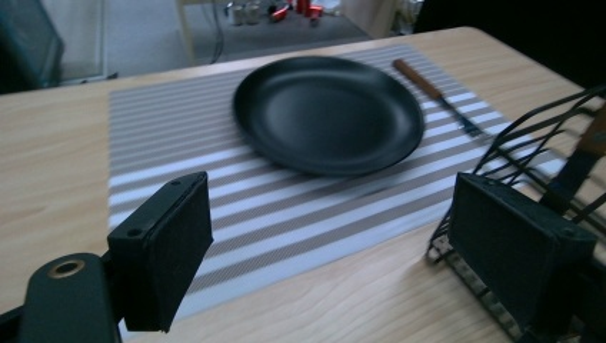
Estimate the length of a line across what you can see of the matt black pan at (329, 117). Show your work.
Actual size ≈ 20.3 cm
Edge pixels: (235, 116), (422, 116)
Size in pixels = 422 − 235 = 187 px
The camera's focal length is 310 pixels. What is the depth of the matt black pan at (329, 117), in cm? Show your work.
Depth = focal length × actual size ÷ size in pixels = 310 × 20.3 ÷ 187 = 33.7 cm
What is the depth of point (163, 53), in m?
1.789
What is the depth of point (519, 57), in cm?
50.4
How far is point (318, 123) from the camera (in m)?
0.351
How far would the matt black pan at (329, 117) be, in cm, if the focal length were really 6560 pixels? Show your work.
Depth = focal length × actual size ÷ size in pixels = 6560 × 20.3 ÷ 187 = 712.1 cm
